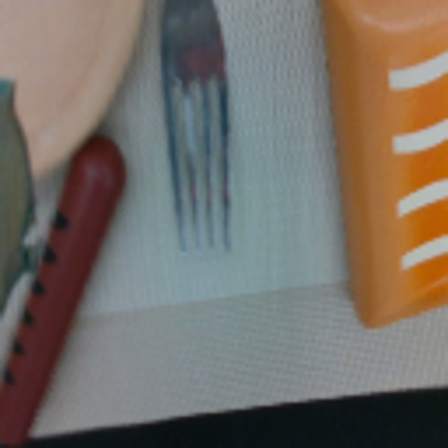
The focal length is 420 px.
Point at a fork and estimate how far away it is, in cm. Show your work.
Pixel: (194, 124)
Endpoints: (171, 126), (227, 124)
Size in pixels = sqrt((227 - 171)^2 + (126 - 124)^2) = 56 px
True size: about 2.3 cm
Depth = focal length * true size / size in pixels = 420 * 2.3 / 56 = 17.2 cm
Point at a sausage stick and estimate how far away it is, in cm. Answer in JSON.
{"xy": [54, 281], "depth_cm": 18.3}
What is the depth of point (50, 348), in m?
0.194
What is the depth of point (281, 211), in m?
0.189
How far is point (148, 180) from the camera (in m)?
0.186
